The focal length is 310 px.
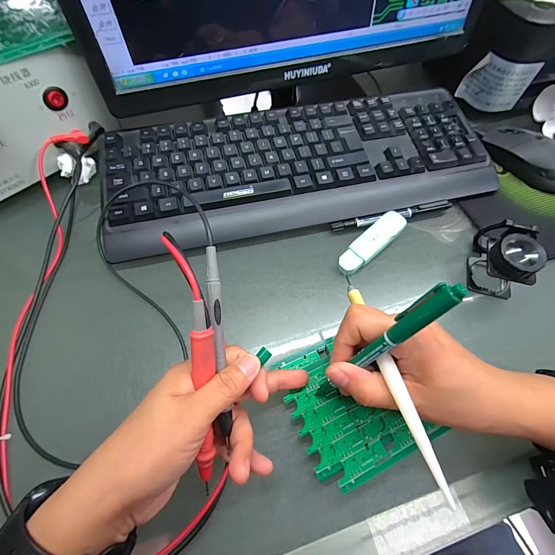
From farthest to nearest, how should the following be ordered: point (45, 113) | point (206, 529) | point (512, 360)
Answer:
point (45, 113) > point (512, 360) > point (206, 529)

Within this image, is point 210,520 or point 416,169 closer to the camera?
point 210,520

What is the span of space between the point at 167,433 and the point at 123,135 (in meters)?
0.33

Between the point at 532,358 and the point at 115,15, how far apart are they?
48.5 centimetres

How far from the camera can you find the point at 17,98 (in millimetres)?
293

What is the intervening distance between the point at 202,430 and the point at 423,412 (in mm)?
137

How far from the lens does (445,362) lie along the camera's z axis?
0.621ft

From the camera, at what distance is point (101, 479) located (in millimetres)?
162

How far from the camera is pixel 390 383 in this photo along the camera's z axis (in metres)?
0.20

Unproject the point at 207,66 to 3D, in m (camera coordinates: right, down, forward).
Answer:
(-0.073, -0.222, 0.328)

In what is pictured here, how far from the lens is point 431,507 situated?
0.23 m

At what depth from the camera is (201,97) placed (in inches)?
14.11

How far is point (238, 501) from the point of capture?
0.23m

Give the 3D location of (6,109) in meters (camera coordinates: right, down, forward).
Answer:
(-0.254, -0.157, 0.292)

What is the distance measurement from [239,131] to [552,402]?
0.37 metres

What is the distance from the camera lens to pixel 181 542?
0.20m

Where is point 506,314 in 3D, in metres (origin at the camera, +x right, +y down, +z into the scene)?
(0.222, 0.036, 0.302)

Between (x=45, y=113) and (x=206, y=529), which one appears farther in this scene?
(x=45, y=113)

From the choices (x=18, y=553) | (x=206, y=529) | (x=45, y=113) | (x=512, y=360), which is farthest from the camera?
(x=45, y=113)

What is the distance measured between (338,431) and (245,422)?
2.80 inches

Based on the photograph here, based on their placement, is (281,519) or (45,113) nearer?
(281,519)

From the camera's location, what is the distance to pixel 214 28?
546 mm

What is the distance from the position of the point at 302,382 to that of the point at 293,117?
0.30 meters
